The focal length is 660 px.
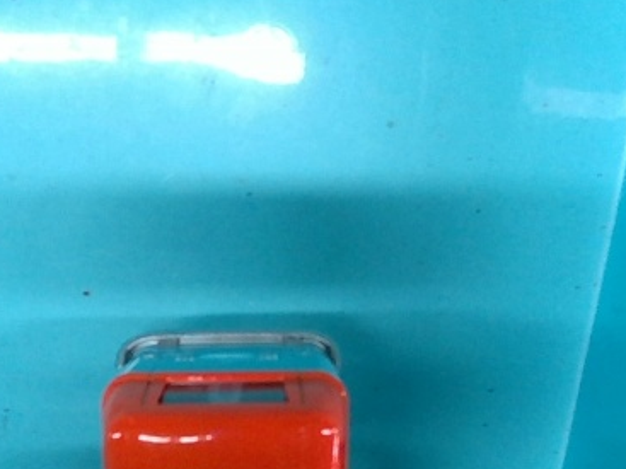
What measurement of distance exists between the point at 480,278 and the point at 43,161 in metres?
0.122

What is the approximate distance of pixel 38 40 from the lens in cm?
16.5

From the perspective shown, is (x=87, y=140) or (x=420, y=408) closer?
(x=87, y=140)

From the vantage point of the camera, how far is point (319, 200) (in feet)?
0.588

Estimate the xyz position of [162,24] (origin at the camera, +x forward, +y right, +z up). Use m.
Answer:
(0.169, -0.038, 0.052)

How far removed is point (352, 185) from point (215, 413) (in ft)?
0.266

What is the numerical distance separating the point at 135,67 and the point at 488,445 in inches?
5.74

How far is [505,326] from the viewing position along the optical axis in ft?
0.626

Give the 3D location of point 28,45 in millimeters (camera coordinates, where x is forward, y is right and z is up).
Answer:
(165, -70, 47)

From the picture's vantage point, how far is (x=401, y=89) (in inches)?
7.05

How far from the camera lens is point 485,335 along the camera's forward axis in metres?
0.190

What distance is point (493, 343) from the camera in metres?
0.191

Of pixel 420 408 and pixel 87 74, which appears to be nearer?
pixel 87 74

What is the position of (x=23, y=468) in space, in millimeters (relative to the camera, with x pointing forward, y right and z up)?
(177, -82, -66)

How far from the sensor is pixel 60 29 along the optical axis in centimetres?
16.5

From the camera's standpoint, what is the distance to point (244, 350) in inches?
5.92

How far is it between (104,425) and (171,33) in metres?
0.099

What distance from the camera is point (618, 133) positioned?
18.8 cm

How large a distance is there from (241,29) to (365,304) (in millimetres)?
79
